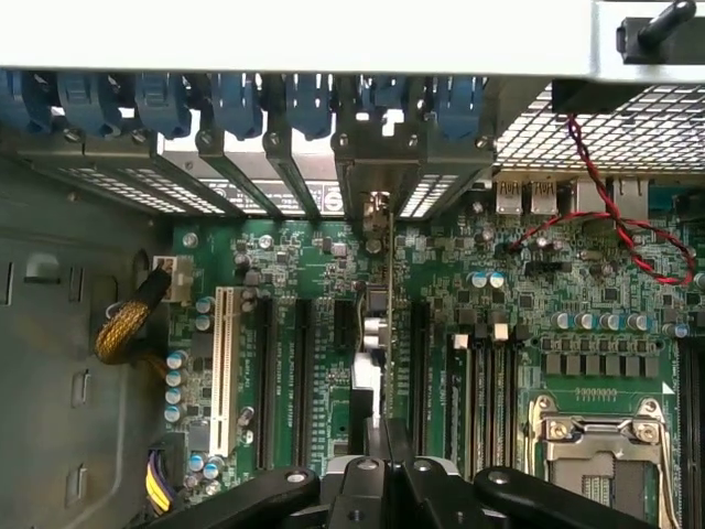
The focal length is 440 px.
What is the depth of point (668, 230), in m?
0.234
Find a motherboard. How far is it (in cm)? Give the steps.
Location: (532, 360)
Edges: (170, 343), (679, 369)
Size in pixels = √((679 − 170)² + (369 − 343)²) = 510 px
Actual size ≈ 27.5 cm
Depth = focal length × actual size ÷ size in pixels = 440 × 27.5 ÷ 510 = 23.7 cm
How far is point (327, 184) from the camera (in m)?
0.176
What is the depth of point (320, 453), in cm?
23.0
